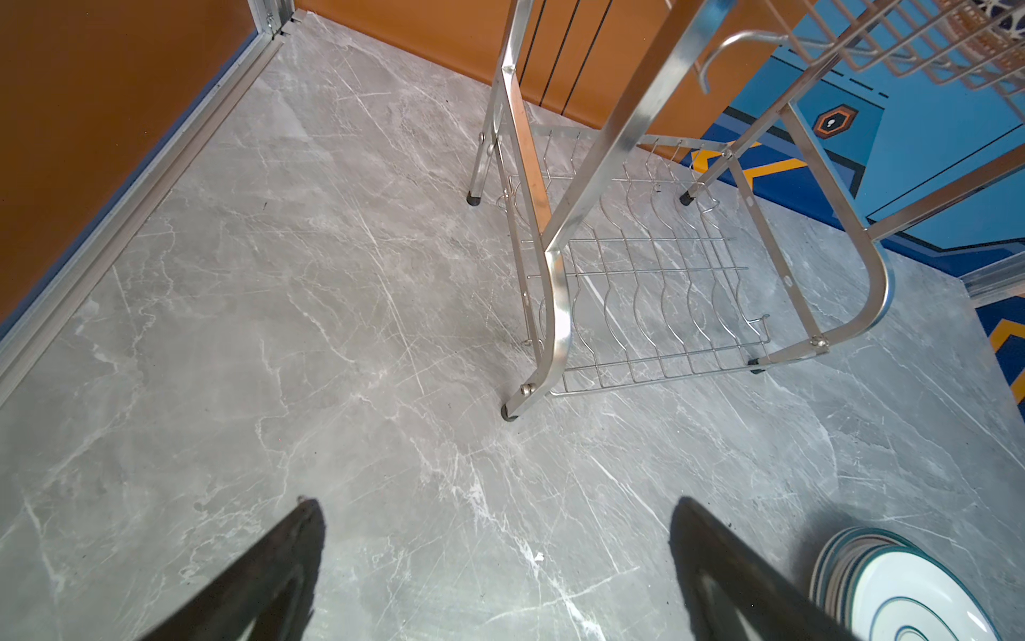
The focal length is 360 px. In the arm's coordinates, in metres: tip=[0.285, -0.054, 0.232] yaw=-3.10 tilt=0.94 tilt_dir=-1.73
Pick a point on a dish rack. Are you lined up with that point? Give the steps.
Dish rack: pixel (628, 268)
Where the gripper would land if it went straight down: (423, 509)
Gap right in the picture ≈ 0.223 m
Gap up in the picture ≈ 0.242 m
Picture right, in the arm's axes = (cos(yaw), sin(yaw)) = (cos(-3.10), sin(-3.10)) = (-0.999, -0.042)
Picture up, in the arm's axes = (-sin(yaw), cos(yaw)) = (0.042, -0.999)
Move = gap right · picture right + gap up · picture up = 0.223 · (-0.999, -0.042) + 0.242 · (0.042, -0.999) = (-0.213, -0.251) m
New position = tip + move = (0.285, -0.054) + (-0.213, -0.251) = (0.072, -0.305) m
Distance to move = √((-0.213)² + (-0.251)²) = 0.329 m
Lined up (within 0.02 m)? 0.329 ≥ 0.02, so no
